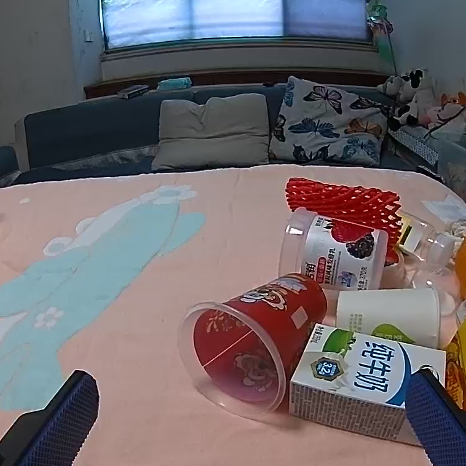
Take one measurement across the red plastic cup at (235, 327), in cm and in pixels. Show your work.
True size ~ 8.2 cm
Edges: (193, 306), (298, 359)
Apparent size = sqrt((298 - 193)**2 + (359 - 306)**2) = 118 px
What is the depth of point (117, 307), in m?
0.40
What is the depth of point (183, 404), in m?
0.28
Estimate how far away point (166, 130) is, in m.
1.94
